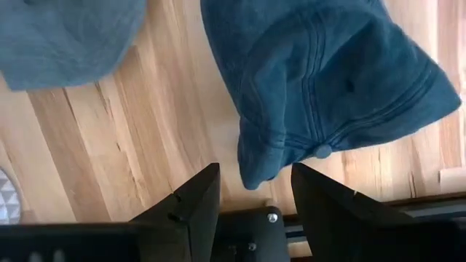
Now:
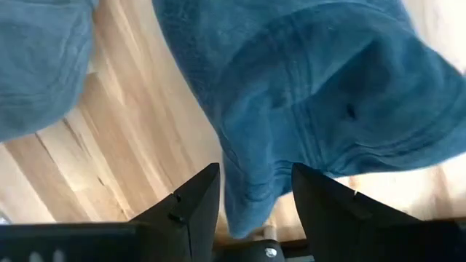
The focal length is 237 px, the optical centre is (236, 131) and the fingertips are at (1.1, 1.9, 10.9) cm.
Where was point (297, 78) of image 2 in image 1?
[314, 47]
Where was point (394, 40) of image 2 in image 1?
[384, 22]
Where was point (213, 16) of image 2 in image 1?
out of view
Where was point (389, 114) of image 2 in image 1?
[379, 83]
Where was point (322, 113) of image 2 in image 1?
[324, 89]
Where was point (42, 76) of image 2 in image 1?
[90, 42]
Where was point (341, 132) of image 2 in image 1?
[340, 107]
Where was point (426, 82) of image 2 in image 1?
[405, 55]
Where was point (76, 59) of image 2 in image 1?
[128, 27]
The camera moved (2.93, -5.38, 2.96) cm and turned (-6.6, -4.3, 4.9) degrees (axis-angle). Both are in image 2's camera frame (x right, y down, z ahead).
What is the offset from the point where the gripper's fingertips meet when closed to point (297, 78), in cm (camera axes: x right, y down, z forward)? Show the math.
Same point in image 1: (314, 47)
Lens distortion: small
Without the rotation = (314, 47) rotated by (6.6, 4.3, -4.9) degrees = (330, 4)
Parallax in y = 4 - 78 = -74 px
Pixels from centre = 4 - 131 = -127 px
Depth = (focal length · move down - pixels from centre · move ahead) / parallax = (237 · (-5.38) - (-127) · 2.96) / (-74) = (-1275.06 - (-375.92)) / (-74) = -899.14 / (-74) = 12.2 cm
Right of the camera = (x - centre x) · depth / focal length = (297 - 236) · 12.2 / 237 = 3.1 cm
Down from the camera = (y - centre y) · depth / focal length = (78 - 131) · 12.2 / 237 = -2.7 cm
Offset = (right, down, depth) - fingertips = (3.1, -2.7, 12.2) - (1.1, 1.9, 10.9) = (2.0, -4.6, 1.3) cm
Between the fingers? no
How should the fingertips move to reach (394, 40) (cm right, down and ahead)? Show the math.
Same point in image 1: (384, 22)
Lens distortion: small
Without the rotation = (384, 22) rotated by (6.6, 4.3, -4.9) degrees = (409, -35)
Parallax in y = -35 - 40 = -75 px
Pixels from centre = -35 - 131 = -166 px
Depth = (focal length · move down - pixels from centre · move ahead) / parallax = (237 · (-5.38) - (-166) · 2.96) / (-75) = (-1275.06 - (-491.36)) / (-75) = -783.7 / (-75) = 10.4 cm
Right of the camera = (x - centre x) · depth / focal length = (394 - 236) · 10.4 / 237 = 6.9 cm
Down from the camera = (y - centre y) · depth / focal length = (40 - 131) · 10.4 / 237 = -4.0 cm
Offset = (right, down, depth) - fingertips = (6.9, -4.0, 10.4) - (1.1, 1.9, 10.9) = (5.8, -5.9, -0.5) cm
Between the fingers? no
